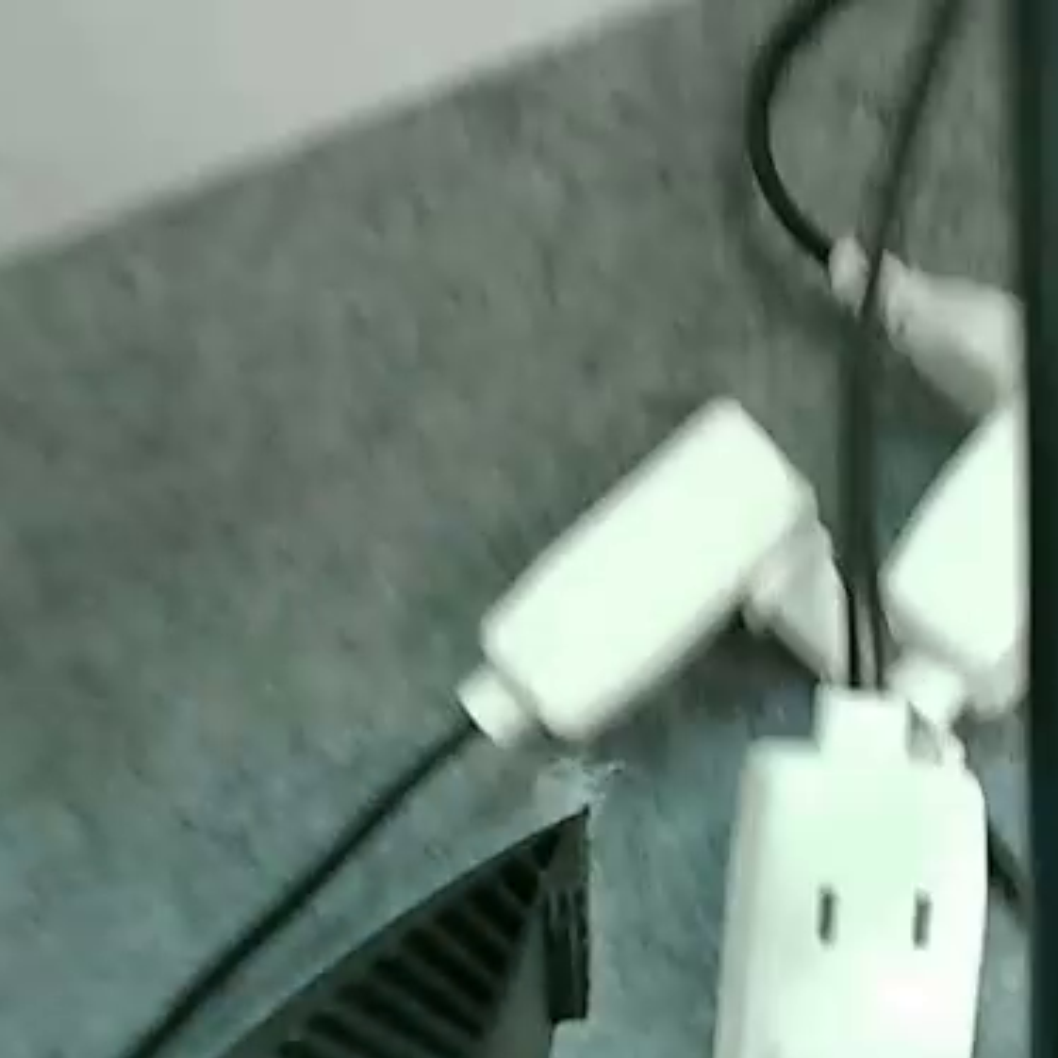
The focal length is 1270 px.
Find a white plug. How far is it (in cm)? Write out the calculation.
Pixel: (855, 889)
Endpoints: (722, 973), (979, 958)
Apparent size = √((979 − 722)² + (973 − 958)²) = 257 px
Actual size ≈ 3.1 cm
Depth = focal length × actual size / apparent size = 1270 × 3.1 / 257 = 15.3 cm
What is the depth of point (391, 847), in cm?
20.2
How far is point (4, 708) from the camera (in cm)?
22.3
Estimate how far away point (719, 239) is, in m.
0.21
